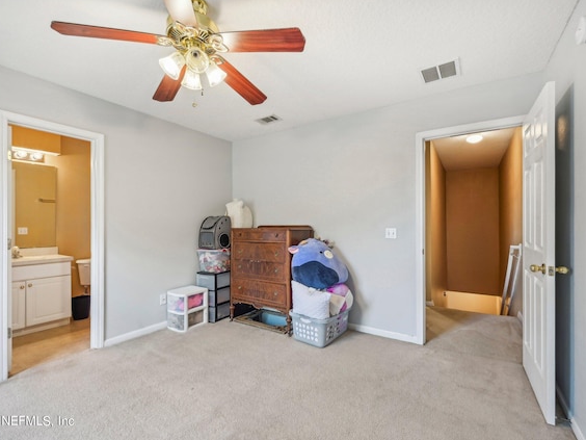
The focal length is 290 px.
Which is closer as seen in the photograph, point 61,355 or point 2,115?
point 2,115

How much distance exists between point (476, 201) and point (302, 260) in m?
4.95

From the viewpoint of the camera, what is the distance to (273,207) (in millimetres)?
4022

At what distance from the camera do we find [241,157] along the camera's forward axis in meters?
4.32

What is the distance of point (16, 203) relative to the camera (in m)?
3.50

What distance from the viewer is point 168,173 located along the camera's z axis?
3525 mm

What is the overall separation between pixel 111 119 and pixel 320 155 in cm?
228

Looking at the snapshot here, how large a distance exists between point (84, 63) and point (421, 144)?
2.99 metres

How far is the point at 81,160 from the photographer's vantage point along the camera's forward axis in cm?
404

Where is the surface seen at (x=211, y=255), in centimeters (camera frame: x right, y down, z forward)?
(-103, 44, 371)

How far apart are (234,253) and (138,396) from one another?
184 cm

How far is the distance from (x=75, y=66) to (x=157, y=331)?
8.77ft

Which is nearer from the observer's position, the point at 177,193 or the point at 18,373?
the point at 18,373

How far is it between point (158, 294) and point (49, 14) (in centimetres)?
266

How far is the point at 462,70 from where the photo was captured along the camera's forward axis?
240 centimetres

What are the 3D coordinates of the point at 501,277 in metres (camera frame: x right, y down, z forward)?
(4.06, 1.11, 5.75)

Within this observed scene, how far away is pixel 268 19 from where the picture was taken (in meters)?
1.76

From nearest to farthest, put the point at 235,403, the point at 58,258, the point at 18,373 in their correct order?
the point at 235,403 < the point at 18,373 < the point at 58,258

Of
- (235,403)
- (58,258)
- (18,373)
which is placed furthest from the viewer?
(58,258)

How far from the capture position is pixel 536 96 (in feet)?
8.07

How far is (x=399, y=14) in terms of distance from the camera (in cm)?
174

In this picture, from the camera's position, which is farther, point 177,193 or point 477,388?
point 177,193

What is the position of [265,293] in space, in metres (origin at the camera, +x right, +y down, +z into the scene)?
(-0.32, 0.85, 3.39)
